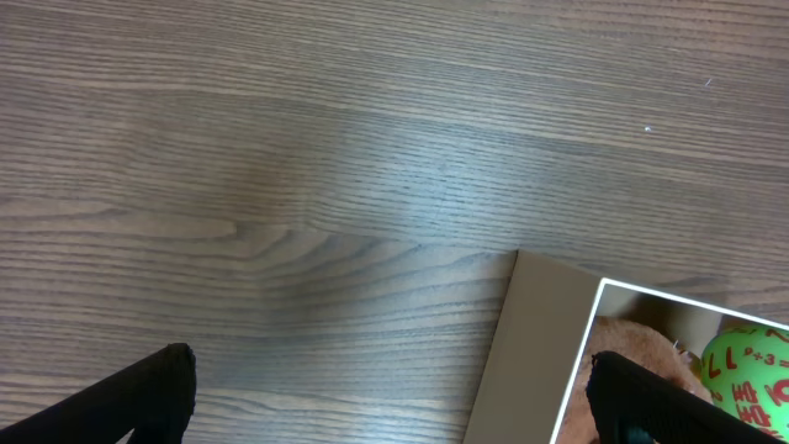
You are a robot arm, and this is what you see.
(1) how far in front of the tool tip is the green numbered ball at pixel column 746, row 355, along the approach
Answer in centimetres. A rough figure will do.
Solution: About 10 cm
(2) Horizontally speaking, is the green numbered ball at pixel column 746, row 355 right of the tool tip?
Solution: Yes
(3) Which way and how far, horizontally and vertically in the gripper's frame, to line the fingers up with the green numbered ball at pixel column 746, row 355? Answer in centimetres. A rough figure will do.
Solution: Right by 20 cm and down by 10 cm
